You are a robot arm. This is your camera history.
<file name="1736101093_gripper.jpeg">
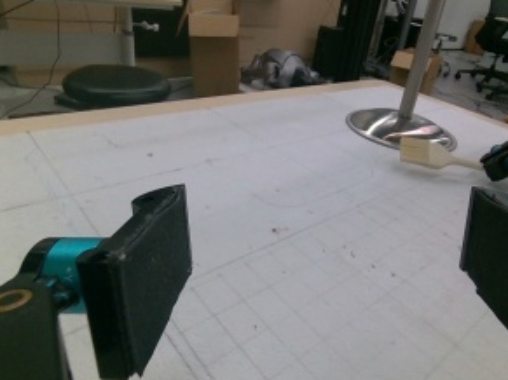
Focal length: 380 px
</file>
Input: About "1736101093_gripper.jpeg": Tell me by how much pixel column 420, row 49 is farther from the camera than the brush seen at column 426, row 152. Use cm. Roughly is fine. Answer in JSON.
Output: {"value_cm": 6}
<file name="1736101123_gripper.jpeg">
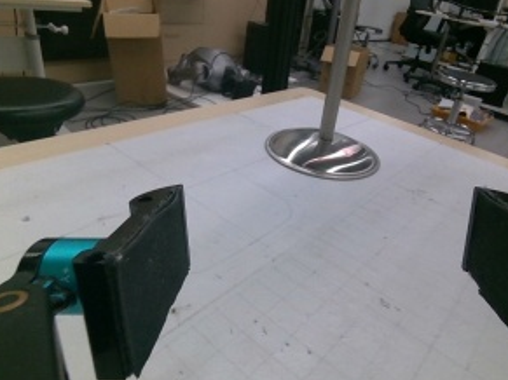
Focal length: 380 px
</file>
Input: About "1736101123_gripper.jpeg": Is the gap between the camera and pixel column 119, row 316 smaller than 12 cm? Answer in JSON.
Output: {"value": true}
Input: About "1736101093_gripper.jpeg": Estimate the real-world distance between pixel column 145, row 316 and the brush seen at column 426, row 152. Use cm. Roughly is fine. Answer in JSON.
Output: {"value_cm": 38}
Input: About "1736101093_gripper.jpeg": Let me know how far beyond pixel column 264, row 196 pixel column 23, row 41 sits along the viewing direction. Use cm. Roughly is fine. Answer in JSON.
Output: {"value_cm": 143}
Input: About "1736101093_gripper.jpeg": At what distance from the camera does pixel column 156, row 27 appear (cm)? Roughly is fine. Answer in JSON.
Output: {"value_cm": 187}
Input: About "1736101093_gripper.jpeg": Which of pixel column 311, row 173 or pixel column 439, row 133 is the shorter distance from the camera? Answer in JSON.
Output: {"value": "pixel column 311, row 173"}
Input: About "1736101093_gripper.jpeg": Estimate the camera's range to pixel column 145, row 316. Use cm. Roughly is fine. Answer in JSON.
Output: {"value_cm": 8}
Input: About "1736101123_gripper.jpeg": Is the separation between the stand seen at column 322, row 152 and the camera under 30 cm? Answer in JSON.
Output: {"value": false}
